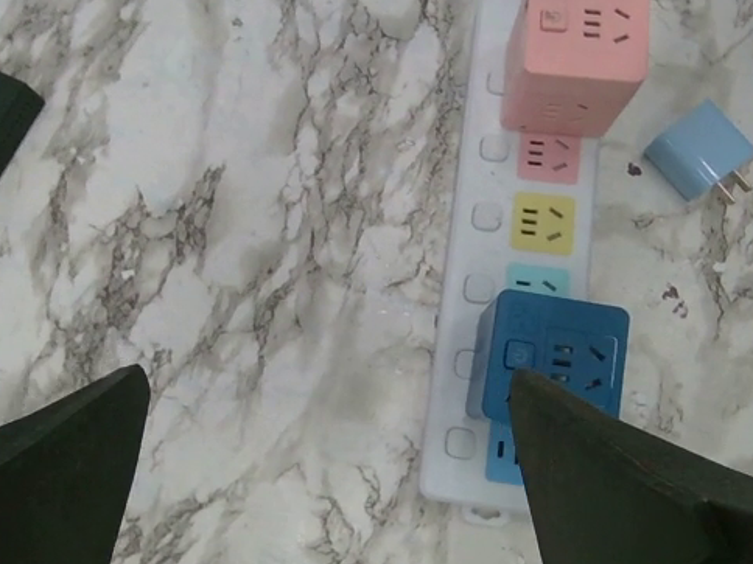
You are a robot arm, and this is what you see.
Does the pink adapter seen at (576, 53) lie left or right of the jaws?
right

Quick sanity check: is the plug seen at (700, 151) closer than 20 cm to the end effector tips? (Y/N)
N

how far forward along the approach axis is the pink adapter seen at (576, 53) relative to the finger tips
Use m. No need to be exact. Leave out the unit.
0.20

